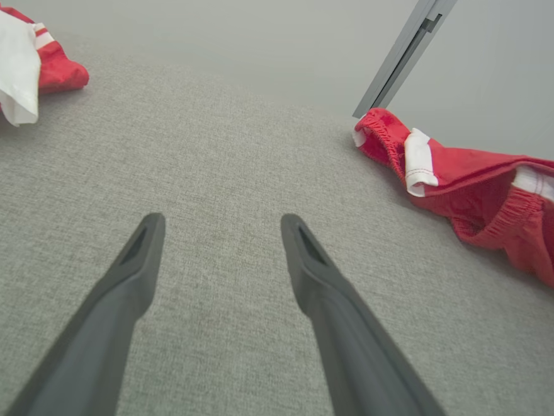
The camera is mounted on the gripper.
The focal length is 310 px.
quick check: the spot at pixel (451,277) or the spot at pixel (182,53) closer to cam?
The spot at pixel (451,277)
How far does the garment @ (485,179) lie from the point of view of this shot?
24.5cm
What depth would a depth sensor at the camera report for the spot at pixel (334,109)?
74.4cm
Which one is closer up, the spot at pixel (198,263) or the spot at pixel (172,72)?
The spot at pixel (198,263)
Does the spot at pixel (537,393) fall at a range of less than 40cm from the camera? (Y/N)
Y
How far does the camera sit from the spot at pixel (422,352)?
18.3cm
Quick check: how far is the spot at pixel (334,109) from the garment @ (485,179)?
54.1cm
